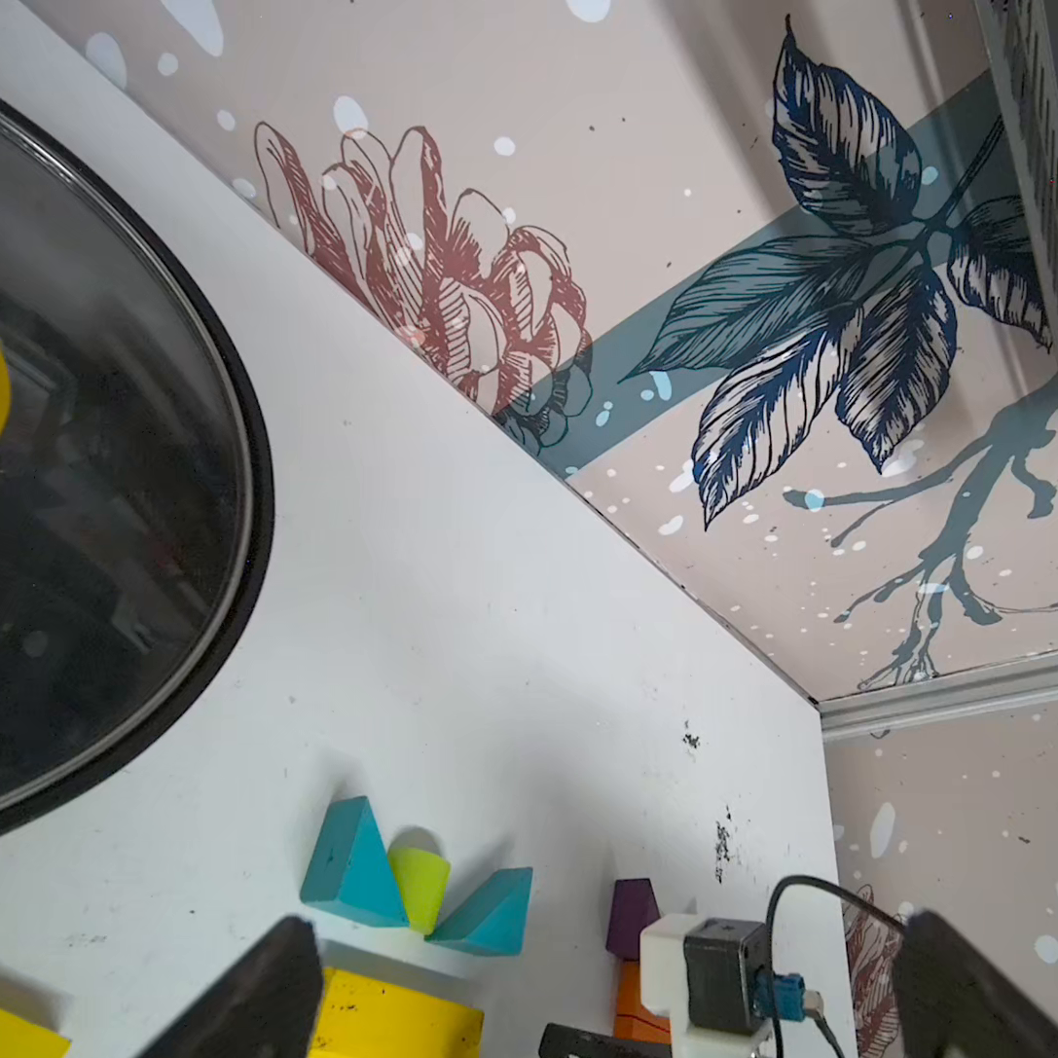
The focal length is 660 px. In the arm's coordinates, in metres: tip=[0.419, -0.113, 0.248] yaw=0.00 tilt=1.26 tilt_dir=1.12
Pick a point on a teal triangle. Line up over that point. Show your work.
Teal triangle: at (352, 890)
Where the gripper would land: (25, 980)
Gap right in the picture ≈ 0.092 m
Gap up in the picture ≈ 0.033 m
Picture right, in the arm's axes = (cos(yaw), sin(yaw)) = (cos(0.00), sin(0.00)) = (1.000, 0.000)
Picture up, in the arm's axes = (-sin(yaw), cos(yaw)) = (0.000, 1.000)
Move = gap right * picture right + gap up * picture up = 0.092 * (1.000, 0.000) + 0.033 * (0.000, 1.000) = (0.092, 0.033) m
Target = tip + move = (0.419, -0.113) + (0.092, 0.033) = (0.511, -0.080) m
Distance to move = sqrt(0.092^2 + 0.033^2) = 0.098 m
Lined up before the move (within 0.02 m)? 0.098 >= 0.02, so no
